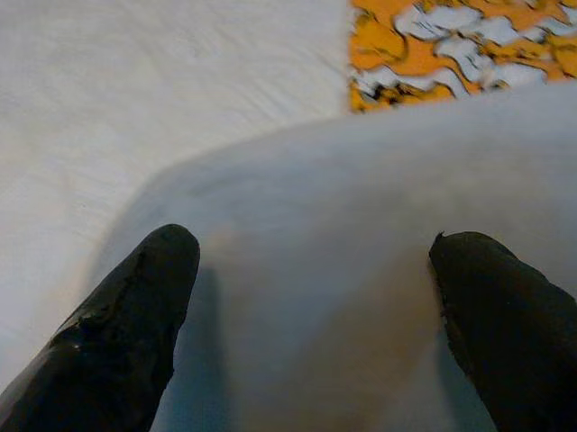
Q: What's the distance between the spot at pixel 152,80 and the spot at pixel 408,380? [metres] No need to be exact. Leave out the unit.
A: 0.50
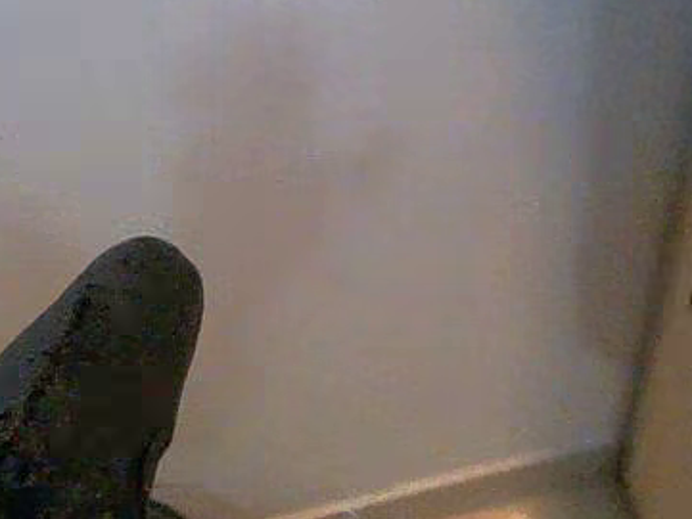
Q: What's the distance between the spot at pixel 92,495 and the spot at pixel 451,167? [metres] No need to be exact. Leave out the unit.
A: 0.38
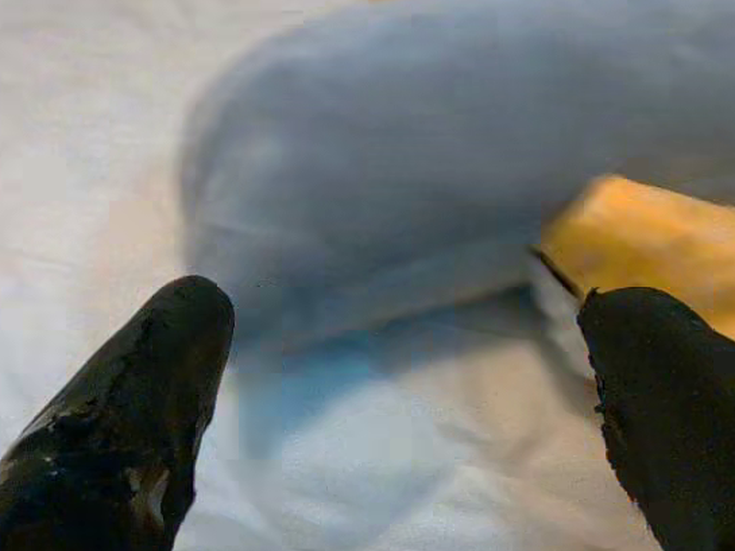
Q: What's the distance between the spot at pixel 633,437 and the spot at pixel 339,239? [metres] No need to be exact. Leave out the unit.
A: 0.16
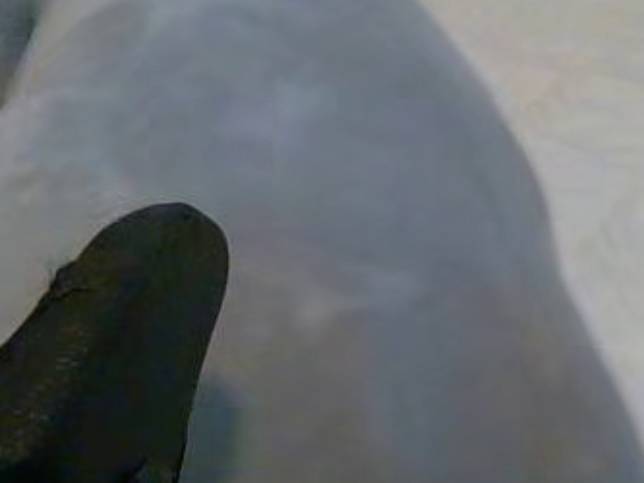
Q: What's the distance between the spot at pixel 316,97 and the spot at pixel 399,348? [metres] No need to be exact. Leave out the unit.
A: 0.08
